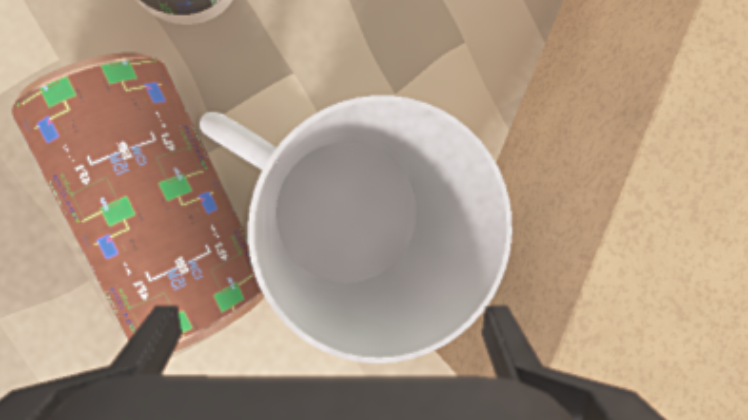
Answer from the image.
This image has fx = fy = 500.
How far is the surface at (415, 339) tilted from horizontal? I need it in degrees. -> about 88°
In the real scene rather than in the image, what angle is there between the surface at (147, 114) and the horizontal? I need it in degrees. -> about 40°
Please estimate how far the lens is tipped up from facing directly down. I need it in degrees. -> about 11°
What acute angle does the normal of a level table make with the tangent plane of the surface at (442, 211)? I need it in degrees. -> about 4°
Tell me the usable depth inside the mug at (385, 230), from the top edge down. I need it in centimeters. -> about 10.1 cm
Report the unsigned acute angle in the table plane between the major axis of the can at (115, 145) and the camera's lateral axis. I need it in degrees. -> about 66°
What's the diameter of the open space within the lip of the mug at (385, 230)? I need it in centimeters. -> about 9.0 cm
